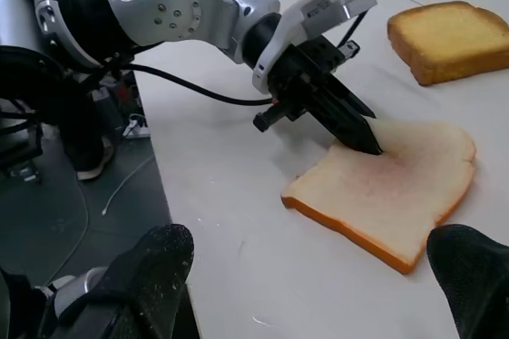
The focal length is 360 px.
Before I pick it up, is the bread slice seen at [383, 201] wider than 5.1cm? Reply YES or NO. YES.
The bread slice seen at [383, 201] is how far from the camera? 24.5cm.
